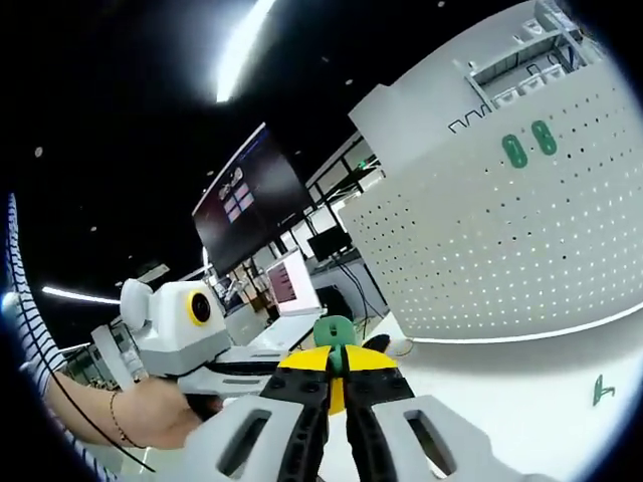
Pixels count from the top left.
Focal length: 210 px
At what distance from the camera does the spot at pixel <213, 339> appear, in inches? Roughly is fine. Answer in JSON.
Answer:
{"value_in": 5}
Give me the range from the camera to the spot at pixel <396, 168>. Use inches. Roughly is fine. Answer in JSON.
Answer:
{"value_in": 105}
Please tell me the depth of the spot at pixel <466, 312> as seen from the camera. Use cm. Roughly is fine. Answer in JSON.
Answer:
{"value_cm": 33}
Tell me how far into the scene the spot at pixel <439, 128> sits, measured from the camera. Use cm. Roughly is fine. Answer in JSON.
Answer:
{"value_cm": 209}
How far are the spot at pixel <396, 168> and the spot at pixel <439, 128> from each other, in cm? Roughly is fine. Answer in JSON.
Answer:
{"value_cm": 84}
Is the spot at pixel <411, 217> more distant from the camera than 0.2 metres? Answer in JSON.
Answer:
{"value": true}
